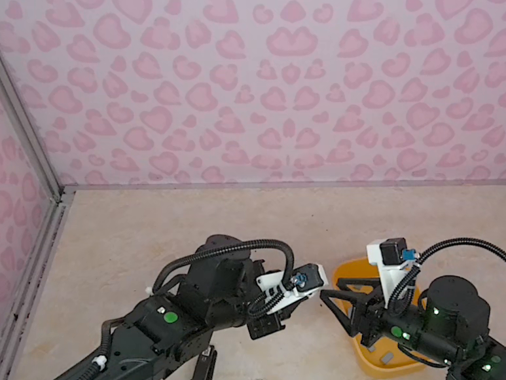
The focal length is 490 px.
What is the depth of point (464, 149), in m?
1.197
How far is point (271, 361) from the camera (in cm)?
94.2
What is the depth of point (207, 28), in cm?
96.7
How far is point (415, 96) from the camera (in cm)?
108.3
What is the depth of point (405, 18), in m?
0.950
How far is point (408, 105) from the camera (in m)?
1.099
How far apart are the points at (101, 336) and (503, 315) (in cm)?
82.0
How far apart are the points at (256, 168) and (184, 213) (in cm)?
21.1
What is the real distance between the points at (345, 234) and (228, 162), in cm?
33.9
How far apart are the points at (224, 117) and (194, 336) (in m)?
0.684
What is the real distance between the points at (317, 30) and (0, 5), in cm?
60.2
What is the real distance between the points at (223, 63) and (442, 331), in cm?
69.8
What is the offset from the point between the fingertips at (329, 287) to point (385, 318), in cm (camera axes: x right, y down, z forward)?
6.5, 3.2, -8.1
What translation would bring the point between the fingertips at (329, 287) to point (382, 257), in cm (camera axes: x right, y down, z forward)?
6.0, -5.3, -8.9
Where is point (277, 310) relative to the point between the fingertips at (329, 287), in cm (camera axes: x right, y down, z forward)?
-8.3, 2.0, -9.0
